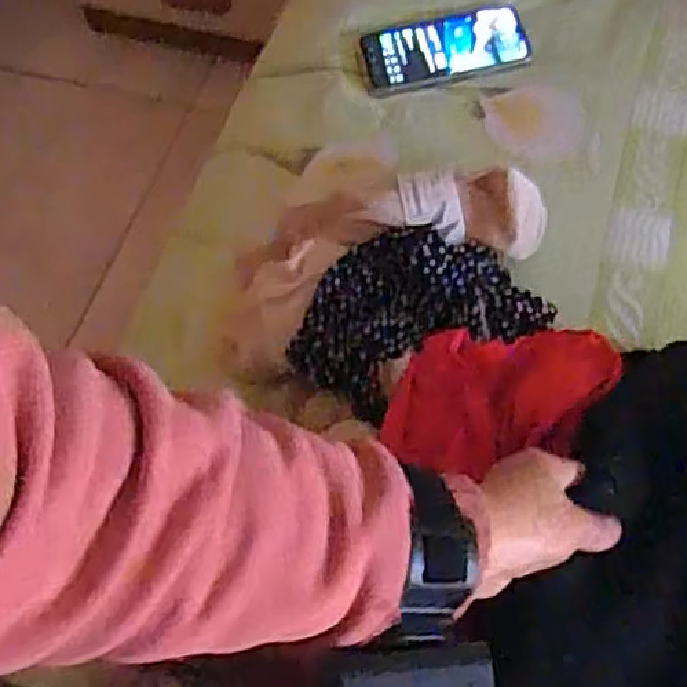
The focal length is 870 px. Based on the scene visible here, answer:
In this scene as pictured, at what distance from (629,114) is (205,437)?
22.63 inches

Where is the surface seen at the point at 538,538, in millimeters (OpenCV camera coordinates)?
(93, 92, 419)

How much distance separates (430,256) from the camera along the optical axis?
0.661m

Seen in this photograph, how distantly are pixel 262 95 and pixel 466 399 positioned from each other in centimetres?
42.5

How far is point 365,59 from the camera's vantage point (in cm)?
82.5

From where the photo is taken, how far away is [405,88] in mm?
800

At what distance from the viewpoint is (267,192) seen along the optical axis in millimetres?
788

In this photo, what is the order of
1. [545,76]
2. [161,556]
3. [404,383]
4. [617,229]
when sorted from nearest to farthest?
[161,556]
[404,383]
[617,229]
[545,76]

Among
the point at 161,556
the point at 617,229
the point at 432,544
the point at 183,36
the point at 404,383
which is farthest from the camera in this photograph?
the point at 183,36

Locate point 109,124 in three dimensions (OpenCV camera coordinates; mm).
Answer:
(-396, -372, 1471)

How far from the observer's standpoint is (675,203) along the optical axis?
70.9 centimetres

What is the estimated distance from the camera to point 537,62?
800mm

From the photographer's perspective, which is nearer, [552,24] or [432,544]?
[432,544]

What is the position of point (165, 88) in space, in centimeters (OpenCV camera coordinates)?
(-28.9, -41.5, 140.0)

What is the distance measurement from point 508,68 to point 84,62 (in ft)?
2.834

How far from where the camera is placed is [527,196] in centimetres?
69.8

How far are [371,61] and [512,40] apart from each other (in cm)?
14.1

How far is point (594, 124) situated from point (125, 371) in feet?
1.852

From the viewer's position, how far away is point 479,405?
57.4 centimetres

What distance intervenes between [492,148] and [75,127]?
93.3cm

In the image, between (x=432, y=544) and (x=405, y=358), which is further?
(x=405, y=358)

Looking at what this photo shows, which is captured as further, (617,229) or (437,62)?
(437,62)

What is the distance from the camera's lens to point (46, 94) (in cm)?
144.4
